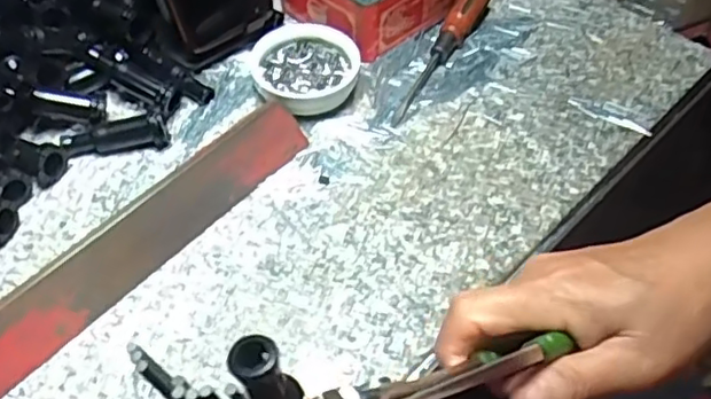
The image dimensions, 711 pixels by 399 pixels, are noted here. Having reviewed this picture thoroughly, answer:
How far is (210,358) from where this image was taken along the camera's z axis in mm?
374

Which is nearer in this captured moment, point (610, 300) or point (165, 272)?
point (610, 300)

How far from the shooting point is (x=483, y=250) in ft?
1.39

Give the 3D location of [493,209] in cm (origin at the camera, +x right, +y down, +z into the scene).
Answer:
(8.5, 0.6, 44.5)

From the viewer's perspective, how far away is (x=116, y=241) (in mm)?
408

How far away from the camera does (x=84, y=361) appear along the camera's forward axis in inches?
14.66

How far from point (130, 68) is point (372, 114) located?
16.5 centimetres

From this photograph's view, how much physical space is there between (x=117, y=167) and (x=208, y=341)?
0.478 feet

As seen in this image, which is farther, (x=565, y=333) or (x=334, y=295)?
(x=334, y=295)

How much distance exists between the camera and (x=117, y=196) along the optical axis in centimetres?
44.9

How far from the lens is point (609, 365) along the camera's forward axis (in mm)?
293

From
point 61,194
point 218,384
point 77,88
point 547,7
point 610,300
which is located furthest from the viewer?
point 547,7

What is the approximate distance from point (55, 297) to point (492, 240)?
9.73 inches

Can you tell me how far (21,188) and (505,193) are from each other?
0.29 meters

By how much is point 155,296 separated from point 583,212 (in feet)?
0.86

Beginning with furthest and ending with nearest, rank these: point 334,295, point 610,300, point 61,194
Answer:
point 61,194
point 334,295
point 610,300

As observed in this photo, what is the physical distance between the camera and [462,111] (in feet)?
1.65

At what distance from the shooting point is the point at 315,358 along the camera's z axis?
0.38 meters

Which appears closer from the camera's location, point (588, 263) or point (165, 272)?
point (588, 263)

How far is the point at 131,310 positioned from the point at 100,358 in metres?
0.03

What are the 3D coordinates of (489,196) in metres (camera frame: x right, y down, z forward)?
(0.083, -0.001, 0.451)

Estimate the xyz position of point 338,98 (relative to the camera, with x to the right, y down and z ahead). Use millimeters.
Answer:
(-11, -67, 481)

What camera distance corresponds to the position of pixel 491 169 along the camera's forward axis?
467 mm
